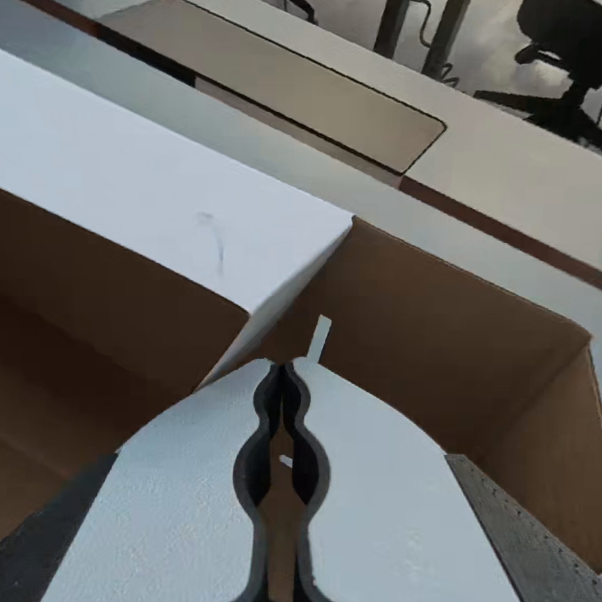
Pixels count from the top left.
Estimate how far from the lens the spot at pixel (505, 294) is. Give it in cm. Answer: 17.0
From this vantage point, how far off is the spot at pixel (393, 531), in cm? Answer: 7.6
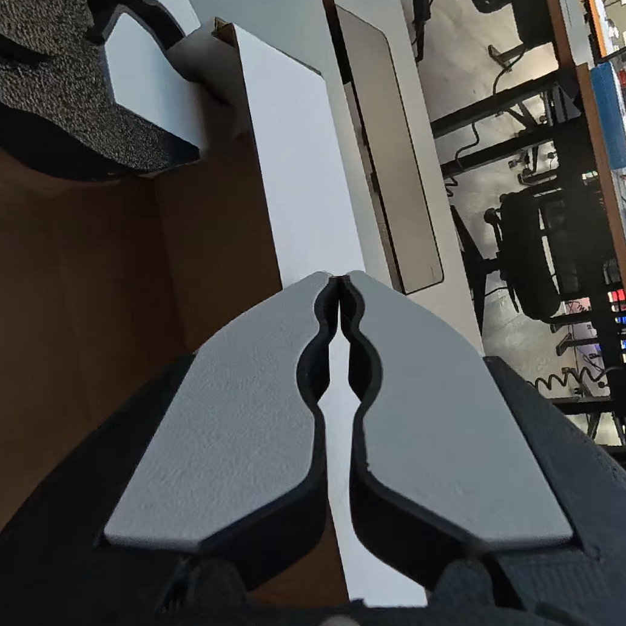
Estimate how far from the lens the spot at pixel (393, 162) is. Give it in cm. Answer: 45.0
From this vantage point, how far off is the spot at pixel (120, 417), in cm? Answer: 8.4
